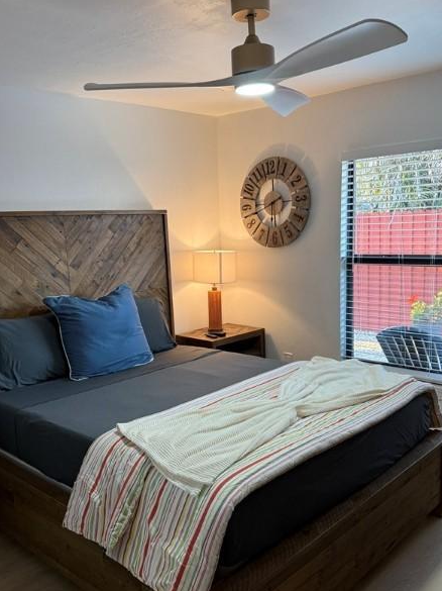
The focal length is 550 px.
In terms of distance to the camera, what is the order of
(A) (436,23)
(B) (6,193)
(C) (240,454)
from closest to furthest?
1. (C) (240,454)
2. (A) (436,23)
3. (B) (6,193)

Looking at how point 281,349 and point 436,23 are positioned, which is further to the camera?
point 281,349

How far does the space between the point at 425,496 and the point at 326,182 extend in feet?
7.54

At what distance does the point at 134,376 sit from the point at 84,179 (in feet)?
4.84

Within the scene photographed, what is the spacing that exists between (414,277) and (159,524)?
2.58 metres

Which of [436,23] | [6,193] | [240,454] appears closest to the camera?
[240,454]

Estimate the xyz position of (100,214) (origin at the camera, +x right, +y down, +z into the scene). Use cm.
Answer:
(-83, -55, 380)

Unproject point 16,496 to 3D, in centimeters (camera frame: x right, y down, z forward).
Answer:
(-98, 96, 258)

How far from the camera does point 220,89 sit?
3.65 metres

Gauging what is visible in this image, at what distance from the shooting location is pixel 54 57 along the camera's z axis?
9.30 feet

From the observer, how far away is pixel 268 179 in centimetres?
435

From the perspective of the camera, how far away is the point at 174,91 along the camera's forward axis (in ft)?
12.0

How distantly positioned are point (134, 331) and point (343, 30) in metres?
2.14

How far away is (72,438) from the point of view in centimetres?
225

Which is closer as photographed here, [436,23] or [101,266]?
[436,23]

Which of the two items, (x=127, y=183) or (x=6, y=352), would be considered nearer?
(x=6, y=352)

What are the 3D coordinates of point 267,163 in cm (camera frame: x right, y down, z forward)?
(37, -103, 434)

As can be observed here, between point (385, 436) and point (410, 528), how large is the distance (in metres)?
0.55

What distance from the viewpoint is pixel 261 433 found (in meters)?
2.07

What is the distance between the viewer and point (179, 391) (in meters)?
2.76

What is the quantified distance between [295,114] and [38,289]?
226 cm

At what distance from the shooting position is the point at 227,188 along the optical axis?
185 inches

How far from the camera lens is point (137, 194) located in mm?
4112
